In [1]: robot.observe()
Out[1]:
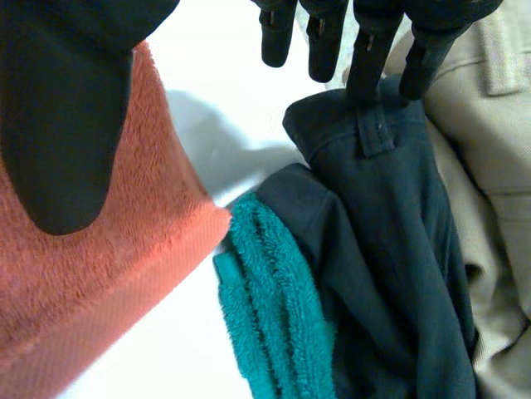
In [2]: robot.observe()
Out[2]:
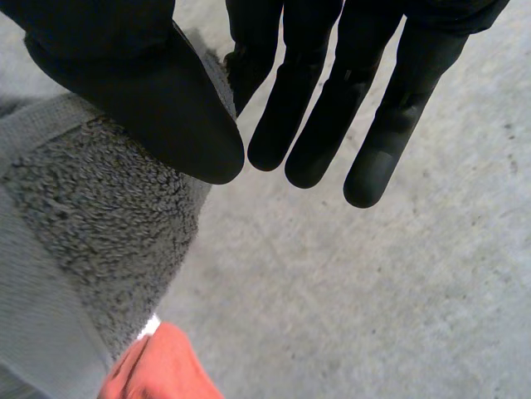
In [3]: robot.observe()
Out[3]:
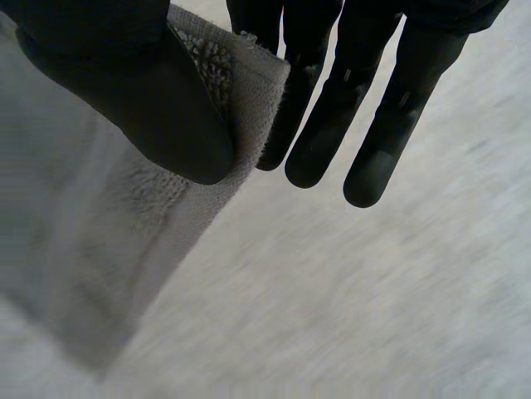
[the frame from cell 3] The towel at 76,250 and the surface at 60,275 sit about 4.0 centimeters from each other.
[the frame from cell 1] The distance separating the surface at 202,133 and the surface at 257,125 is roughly 7.8 centimeters.
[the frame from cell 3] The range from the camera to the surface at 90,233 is 48.9 centimeters.
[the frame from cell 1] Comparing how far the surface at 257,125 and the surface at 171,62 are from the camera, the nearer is the surface at 171,62.
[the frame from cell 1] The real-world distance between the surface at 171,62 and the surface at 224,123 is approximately 5.5 centimeters.
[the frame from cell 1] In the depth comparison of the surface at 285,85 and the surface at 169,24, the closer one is the surface at 169,24.
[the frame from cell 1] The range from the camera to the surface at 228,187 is 22.9 centimeters.
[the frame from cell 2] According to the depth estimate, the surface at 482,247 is 66.7 centimeters from the camera.
